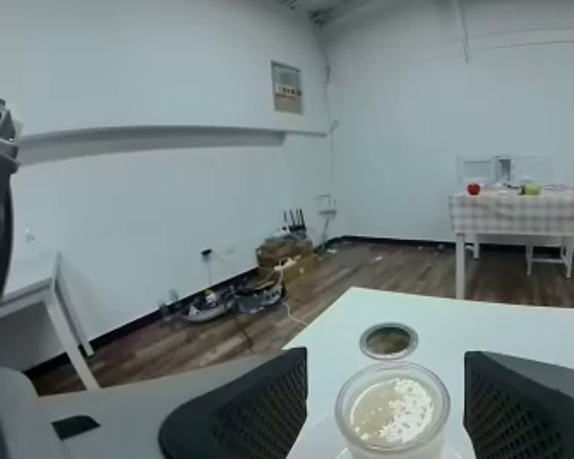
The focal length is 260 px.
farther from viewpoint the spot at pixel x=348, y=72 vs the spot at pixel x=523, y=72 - the spot at pixel x=348, y=72
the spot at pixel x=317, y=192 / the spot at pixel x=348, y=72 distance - 1.49 m
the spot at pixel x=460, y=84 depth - 1.88 m
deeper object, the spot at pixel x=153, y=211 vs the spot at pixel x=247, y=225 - the spot at pixel x=247, y=225
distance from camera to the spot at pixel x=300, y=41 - 2.62 m
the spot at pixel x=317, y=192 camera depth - 3.11 m
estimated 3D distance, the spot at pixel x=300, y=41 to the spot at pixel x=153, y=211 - 2.32 m
